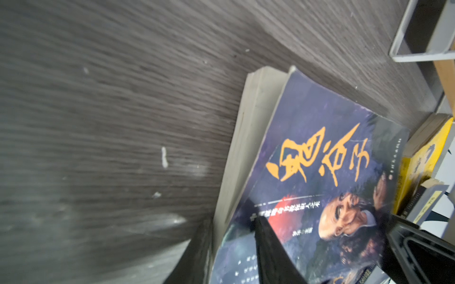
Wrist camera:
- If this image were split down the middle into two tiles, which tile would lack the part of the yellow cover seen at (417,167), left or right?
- Left
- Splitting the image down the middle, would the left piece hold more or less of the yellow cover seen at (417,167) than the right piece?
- Less
